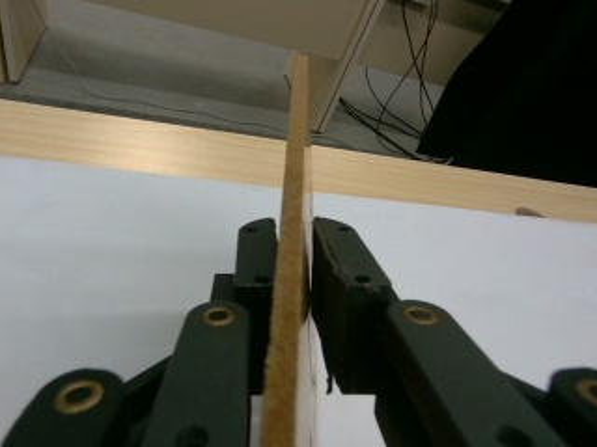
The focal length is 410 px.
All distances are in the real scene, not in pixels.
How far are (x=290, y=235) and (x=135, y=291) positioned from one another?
0.14 meters

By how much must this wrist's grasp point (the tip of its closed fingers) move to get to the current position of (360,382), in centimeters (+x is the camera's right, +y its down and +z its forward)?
(1.4, 2.4, -3.2)

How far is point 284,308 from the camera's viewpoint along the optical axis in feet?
0.22

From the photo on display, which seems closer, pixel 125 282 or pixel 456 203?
pixel 125 282

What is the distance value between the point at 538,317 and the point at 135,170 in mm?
301

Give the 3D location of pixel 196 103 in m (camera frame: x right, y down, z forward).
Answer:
(-0.429, -0.505, 1.665)

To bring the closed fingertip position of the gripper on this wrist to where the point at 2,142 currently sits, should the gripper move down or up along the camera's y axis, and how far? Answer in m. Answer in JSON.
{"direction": "up", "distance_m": 0.063}

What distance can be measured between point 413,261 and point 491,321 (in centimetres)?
6.1

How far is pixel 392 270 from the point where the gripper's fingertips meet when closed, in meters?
0.17

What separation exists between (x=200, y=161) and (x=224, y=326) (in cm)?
26.7

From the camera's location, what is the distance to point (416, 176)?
1.394 ft

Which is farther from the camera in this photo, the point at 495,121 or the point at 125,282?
the point at 495,121

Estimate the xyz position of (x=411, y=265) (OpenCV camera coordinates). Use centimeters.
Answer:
(7.7, 2.9, 28.7)

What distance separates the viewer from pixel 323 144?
177.1 centimetres

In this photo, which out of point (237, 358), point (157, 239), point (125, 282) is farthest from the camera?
point (157, 239)

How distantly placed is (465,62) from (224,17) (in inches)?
33.07

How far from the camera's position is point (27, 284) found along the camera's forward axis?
0.18 metres

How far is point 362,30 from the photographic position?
1527 mm

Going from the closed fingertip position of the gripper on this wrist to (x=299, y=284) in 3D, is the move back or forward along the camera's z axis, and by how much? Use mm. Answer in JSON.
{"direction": "back", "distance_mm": 42}

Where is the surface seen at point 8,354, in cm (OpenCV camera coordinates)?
(-11.8, 5.4, 15.3)

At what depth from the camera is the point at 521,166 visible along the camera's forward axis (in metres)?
1.47

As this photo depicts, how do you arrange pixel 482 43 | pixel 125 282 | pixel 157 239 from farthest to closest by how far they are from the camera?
pixel 482 43 > pixel 157 239 > pixel 125 282

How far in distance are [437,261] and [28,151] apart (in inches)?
11.65

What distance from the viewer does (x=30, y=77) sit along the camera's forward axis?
4.559 ft

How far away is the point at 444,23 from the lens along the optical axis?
156.9 cm

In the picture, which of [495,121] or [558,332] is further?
[495,121]

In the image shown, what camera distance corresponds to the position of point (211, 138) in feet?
1.13
